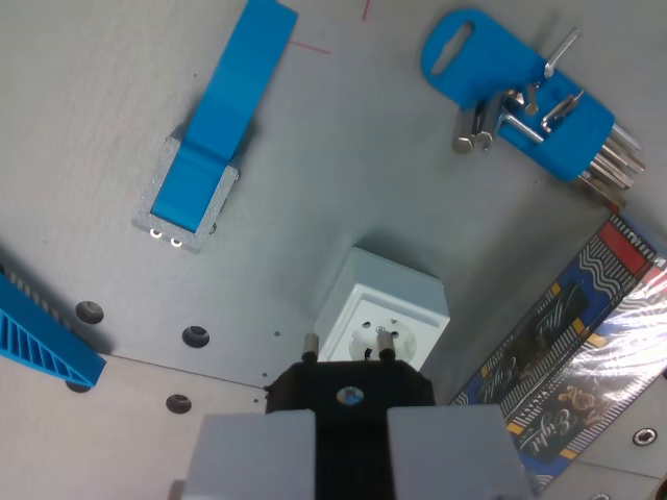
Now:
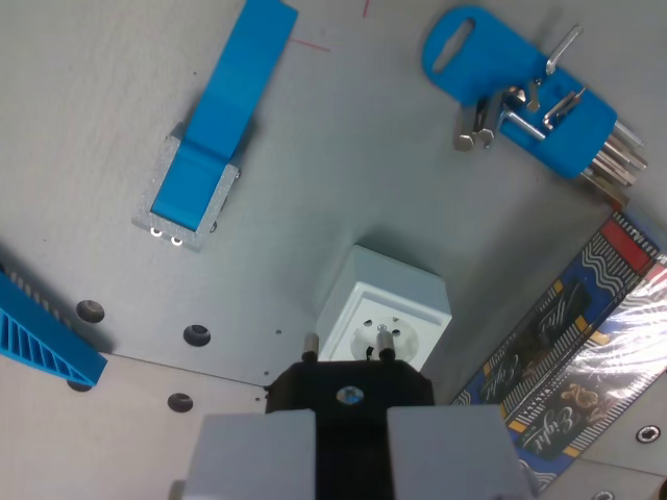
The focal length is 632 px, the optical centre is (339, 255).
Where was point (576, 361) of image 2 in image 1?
[573, 364]
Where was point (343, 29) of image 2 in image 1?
[343, 32]
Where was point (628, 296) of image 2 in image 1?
[625, 299]
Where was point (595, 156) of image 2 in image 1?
[593, 159]
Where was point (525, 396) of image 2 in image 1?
[522, 398]
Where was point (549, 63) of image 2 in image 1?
[548, 66]
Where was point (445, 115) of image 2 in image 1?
[444, 117]
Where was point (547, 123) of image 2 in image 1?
[545, 126]
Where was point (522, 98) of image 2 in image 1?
[521, 101]
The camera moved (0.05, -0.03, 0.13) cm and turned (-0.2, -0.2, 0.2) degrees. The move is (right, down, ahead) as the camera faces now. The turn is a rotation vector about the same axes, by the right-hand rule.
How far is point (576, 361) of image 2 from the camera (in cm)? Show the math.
In image 1: (573, 364)
Lens distortion: small
Without the rotation = (573, 364) rotated by (0.2, 0.2, -0.2) degrees = (576, 361)
Disparity in x = 576 - 576 = 0 px, too small to triangulate
Estimated depth ≈ 36.1 cm
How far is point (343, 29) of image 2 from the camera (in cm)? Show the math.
In image 1: (343, 32)
Lens distortion: small
Without the rotation = (343, 32) rotated by (0.2, 0.2, -0.2) degrees = (344, 29)
Disparity in x = 344 - 343 = 1 px, too small to triangulate
Estimated depth ≈ 33.2 cm
